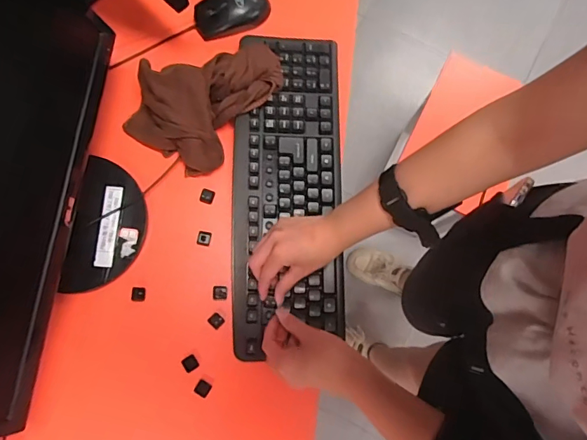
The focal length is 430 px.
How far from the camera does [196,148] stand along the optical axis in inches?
22.27

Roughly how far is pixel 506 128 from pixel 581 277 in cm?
12.4

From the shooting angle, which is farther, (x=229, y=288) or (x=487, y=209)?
(x=229, y=288)

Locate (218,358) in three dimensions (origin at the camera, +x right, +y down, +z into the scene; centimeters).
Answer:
(-9.6, 17.6, 55.4)

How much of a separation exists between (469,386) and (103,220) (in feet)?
1.635

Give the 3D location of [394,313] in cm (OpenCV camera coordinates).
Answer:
(31.7, 29.1, 135.6)

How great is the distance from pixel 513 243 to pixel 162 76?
42.7cm

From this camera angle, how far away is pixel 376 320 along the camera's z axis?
135.8cm

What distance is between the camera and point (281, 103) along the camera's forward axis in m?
0.603

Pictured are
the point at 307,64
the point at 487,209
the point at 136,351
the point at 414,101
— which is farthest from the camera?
the point at 414,101

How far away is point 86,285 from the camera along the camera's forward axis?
1.829 feet

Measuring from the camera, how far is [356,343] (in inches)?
48.27

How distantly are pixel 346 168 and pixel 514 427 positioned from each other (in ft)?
3.542

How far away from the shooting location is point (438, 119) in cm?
110.4

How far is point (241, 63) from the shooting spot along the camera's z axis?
1.836 ft

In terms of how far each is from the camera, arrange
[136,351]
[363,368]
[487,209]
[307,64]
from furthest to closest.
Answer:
[307,64] → [136,351] → [487,209] → [363,368]

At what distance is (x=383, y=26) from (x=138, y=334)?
1.481 m

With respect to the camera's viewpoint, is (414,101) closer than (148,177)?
No

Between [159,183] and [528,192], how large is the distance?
1.508ft

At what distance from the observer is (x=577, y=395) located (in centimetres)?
29.1

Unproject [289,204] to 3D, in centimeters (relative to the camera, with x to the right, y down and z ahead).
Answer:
(-0.5, -2.0, 56.8)

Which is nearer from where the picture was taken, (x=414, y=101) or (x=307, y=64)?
(x=307, y=64)

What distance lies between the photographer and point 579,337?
0.929ft
